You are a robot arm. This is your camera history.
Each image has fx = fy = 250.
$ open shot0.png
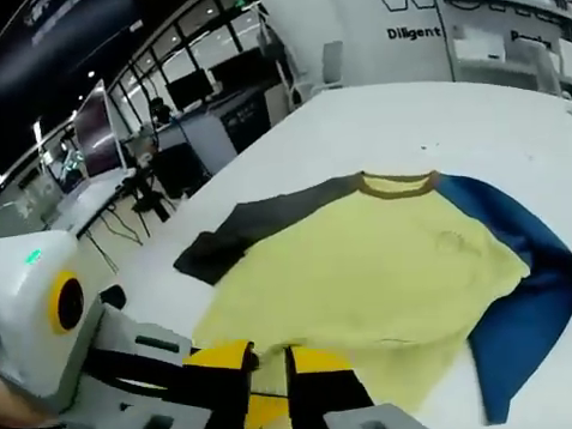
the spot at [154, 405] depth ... 5.1 centimeters
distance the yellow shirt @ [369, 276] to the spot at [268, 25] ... 259.8 centimeters
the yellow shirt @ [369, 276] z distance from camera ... 25.1 centimeters
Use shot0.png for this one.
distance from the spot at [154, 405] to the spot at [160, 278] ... 36.5 centimeters
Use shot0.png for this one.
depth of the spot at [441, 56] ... 171.2 centimeters
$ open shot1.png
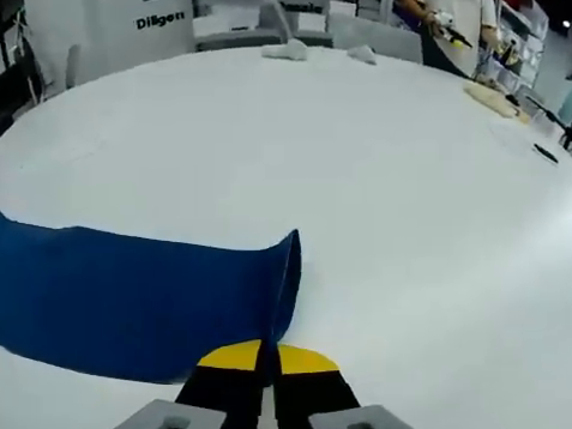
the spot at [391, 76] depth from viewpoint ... 55.9 centimeters
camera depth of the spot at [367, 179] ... 23.7 centimeters
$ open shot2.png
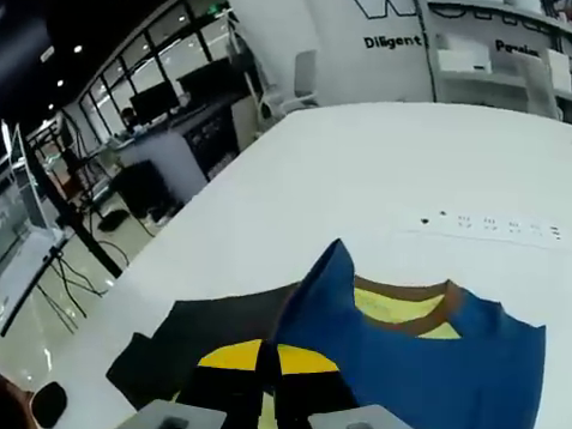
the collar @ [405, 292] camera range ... 23.7 centimeters
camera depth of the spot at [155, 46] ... 300.5 centimeters
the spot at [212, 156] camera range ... 207.4 centimeters
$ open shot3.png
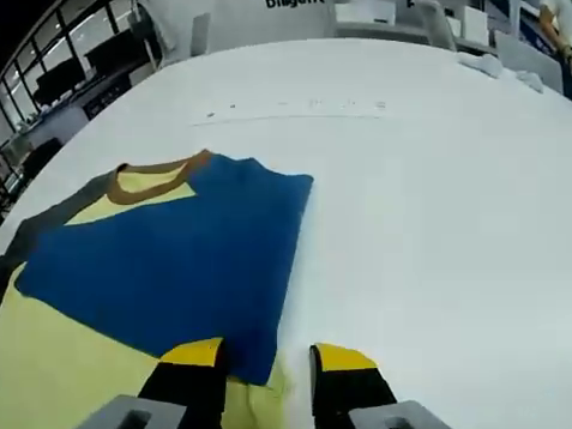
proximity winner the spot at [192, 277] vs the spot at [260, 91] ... the spot at [192, 277]
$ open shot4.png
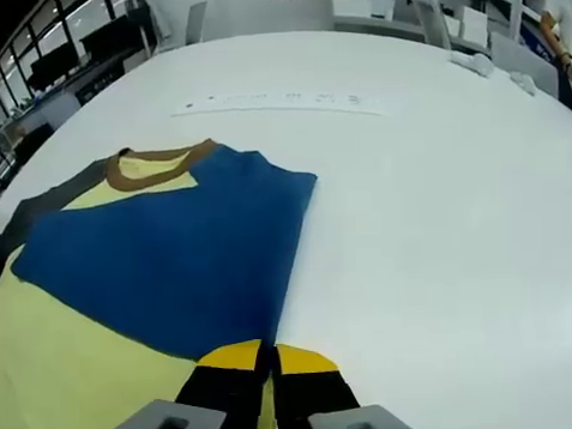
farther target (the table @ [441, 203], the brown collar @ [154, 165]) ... the brown collar
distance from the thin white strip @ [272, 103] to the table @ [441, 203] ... 22.6 centimeters
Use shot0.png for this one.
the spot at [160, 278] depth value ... 37.1 centimeters
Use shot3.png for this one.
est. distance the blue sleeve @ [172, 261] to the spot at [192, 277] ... 2.3 centimeters
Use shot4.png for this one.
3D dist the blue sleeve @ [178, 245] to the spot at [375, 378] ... 14.3 centimeters
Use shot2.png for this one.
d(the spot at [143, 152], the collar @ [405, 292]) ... 240.8 centimeters
